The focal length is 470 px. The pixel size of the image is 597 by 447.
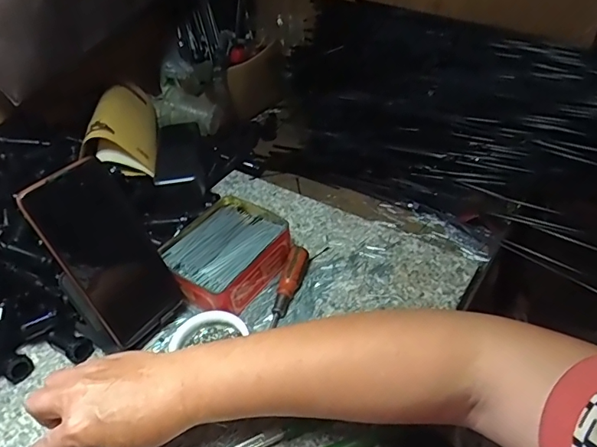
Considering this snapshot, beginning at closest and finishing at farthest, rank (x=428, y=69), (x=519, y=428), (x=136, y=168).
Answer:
(x=519, y=428) → (x=136, y=168) → (x=428, y=69)

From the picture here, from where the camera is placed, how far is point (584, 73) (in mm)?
587

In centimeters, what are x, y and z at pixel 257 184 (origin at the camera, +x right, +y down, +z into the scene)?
(-5.6, -5.3, 65.0)

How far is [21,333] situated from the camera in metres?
0.471

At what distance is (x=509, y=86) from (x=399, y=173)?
0.174 meters

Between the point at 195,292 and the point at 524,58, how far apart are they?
1.706 ft

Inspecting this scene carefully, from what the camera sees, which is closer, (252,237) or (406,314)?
(406,314)

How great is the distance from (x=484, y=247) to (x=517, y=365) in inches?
11.65

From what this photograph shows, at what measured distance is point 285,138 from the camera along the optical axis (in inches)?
30.22

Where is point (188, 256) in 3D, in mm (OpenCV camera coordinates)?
(-117, 35, 501)

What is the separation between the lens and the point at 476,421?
12.30 inches

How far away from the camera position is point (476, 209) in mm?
583

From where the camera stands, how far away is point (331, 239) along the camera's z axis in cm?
56.0

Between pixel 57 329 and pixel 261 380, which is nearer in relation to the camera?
pixel 261 380

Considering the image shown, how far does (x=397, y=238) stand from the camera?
21.73 inches

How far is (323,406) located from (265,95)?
0.606 metres

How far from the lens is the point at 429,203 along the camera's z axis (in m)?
0.608

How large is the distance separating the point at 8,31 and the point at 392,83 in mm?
472

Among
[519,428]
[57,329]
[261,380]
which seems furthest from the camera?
[57,329]

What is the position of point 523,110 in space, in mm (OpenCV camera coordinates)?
(280, -140, 587)

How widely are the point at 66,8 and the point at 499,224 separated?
1.849 feet

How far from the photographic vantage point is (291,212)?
60.2cm
